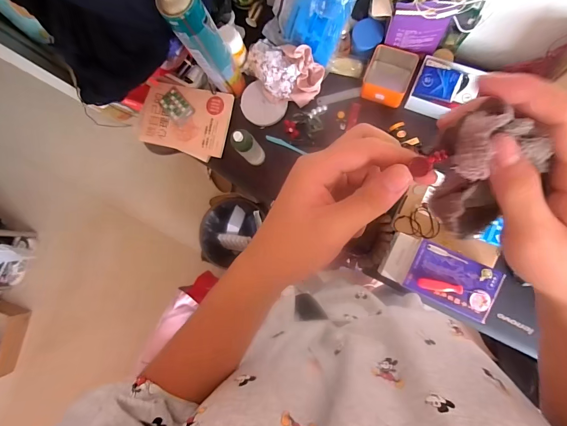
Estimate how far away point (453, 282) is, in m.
0.57
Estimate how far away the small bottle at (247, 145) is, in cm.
69.4
